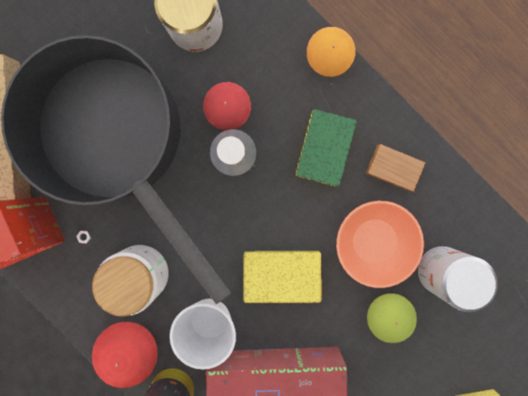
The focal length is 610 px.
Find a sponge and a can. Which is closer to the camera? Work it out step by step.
Sponge: pixel (326, 148), depth ≈ 81.1 cm
Can: pixel (458, 278), depth ≈ 72.2 cm
Comparison: 72.2 < 81.1
Closer to the camera: can
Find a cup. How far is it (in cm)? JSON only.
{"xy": [203, 335], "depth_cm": 84.2}
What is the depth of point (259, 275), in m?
0.817
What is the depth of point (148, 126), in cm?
83.4
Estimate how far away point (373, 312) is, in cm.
80.2
